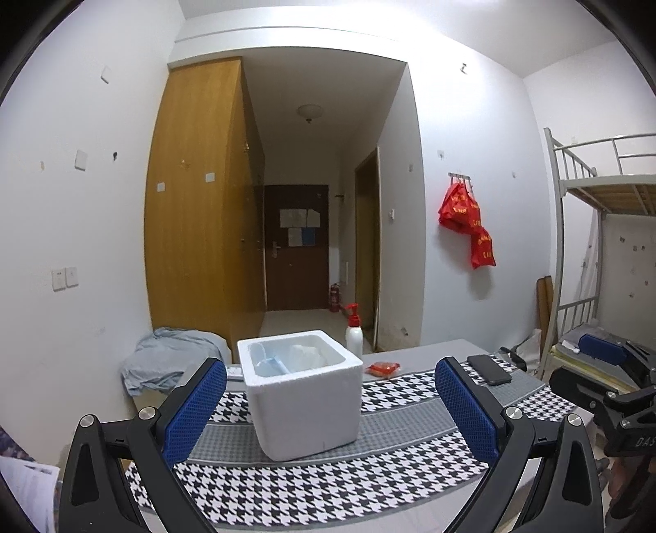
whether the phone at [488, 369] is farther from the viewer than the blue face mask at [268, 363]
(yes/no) yes
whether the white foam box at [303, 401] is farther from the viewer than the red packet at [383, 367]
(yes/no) no
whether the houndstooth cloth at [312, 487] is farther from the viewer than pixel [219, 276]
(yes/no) no
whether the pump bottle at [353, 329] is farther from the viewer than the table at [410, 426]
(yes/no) yes
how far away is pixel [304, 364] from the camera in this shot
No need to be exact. 0.47 meters
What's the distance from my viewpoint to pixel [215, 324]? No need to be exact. 1.51 meters
